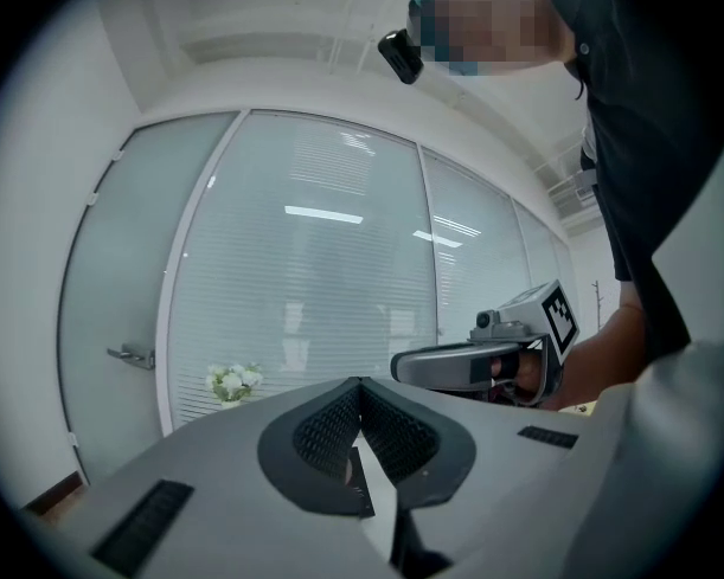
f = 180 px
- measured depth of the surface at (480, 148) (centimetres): 129.4
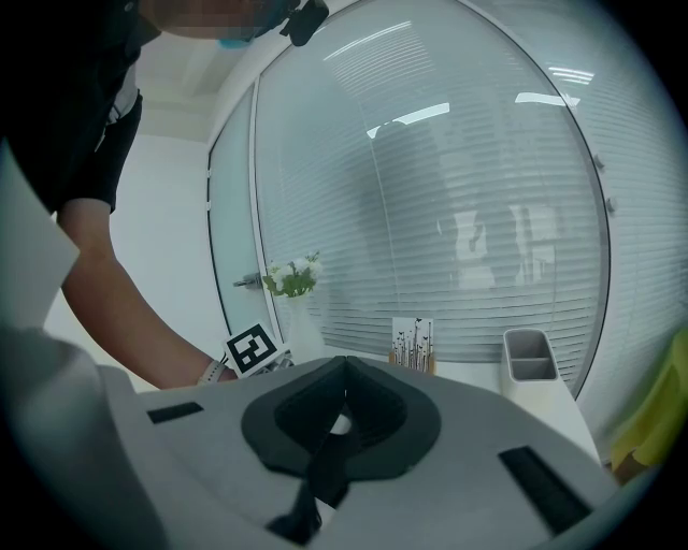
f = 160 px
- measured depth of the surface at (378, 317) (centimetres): 45.0
